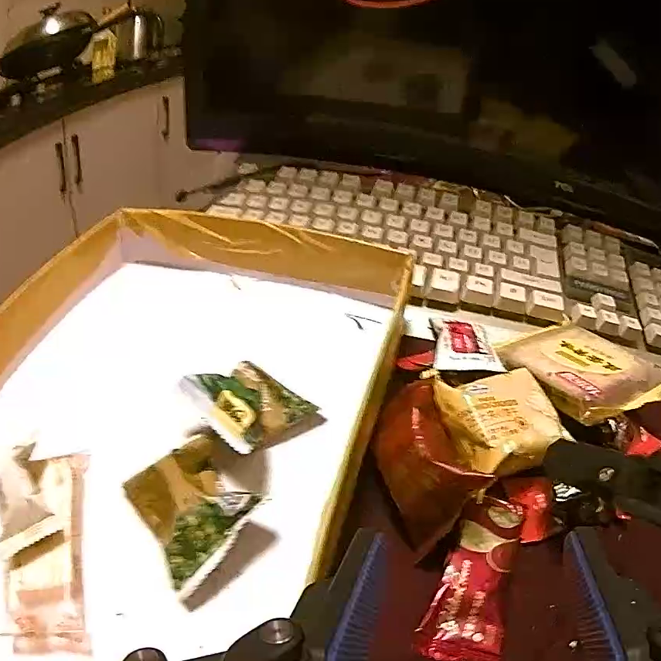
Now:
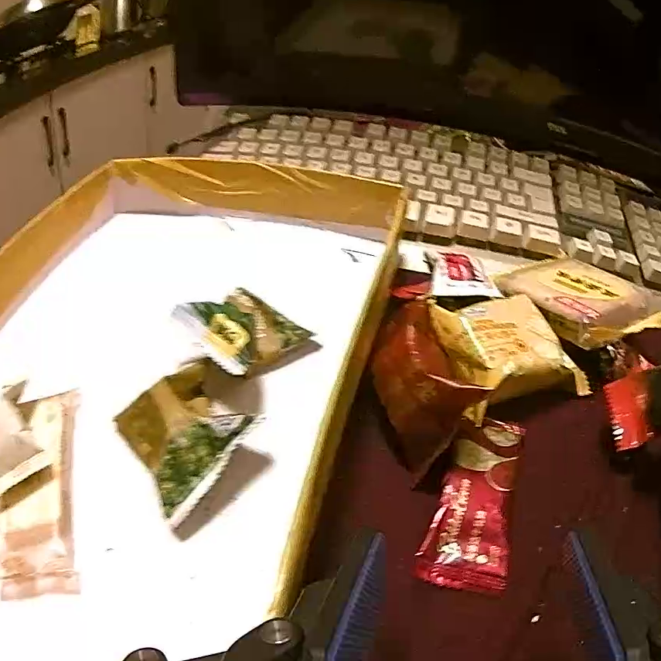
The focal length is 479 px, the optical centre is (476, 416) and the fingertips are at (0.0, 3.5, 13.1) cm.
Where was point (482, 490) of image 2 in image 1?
[481, 571]
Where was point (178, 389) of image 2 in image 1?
[185, 464]
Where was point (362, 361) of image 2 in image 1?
[366, 439]
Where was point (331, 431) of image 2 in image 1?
[337, 505]
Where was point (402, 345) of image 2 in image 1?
[406, 427]
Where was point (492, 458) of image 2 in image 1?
[493, 539]
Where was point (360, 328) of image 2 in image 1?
[365, 405]
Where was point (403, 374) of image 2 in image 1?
[407, 459]
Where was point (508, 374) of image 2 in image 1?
[509, 453]
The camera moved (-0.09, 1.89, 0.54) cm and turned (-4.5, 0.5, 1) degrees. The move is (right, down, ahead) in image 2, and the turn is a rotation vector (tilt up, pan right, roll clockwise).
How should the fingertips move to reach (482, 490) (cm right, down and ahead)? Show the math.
Match in image 1: (481, 571)
Lens distortion: too large to triangulate
Estimated depth ~ 19.1 cm
Right of the camera = (x - centre x) * depth / focal length = (482 - 476) * 19.1 / 479 = 0.2 cm
Down from the camera = (y - centre y) * depth / focal length = (490 - 416) * 19.1 / 479 = 3.0 cm
From the fingertips = (right, down, depth) - fingertips = (0.2, 3.0, 19.1) - (0.0, 3.5, 13.1) = (0.2, -0.5, 6.0) cm
Between the fingers? no
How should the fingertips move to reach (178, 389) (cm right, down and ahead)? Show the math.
Match in image 1: (185, 464)
Lens distortion: too large to triangulate
Estimated depth ~ 16.1 cm
Right of the camera ~ -11.7 cm
Down from the camera ~ -1.1 cm
From the fingertips = (right, down, depth) - fingertips = (-11.7, -1.1, 16.1) - (0.0, 3.5, 13.1) = (-11.7, -4.6, 3.0) cm
Between the fingers? no
